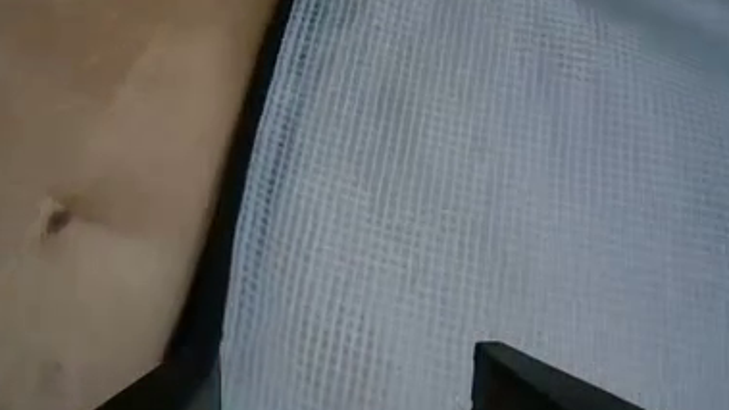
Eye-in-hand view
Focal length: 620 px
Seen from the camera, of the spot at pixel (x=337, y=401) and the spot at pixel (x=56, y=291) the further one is the spot at pixel (x=337, y=401).
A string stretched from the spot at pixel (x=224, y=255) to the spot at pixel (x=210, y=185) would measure 2.0 cm.
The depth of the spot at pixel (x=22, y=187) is 12.5 cm.
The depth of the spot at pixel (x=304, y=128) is 17.8 cm.
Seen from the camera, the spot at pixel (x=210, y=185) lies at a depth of 15.5 cm.
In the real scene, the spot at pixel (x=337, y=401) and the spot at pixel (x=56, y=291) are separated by 6.7 cm, point to point.
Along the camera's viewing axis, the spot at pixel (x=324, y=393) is 14.1 cm out.
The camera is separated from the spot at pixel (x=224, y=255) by 14.6 cm.
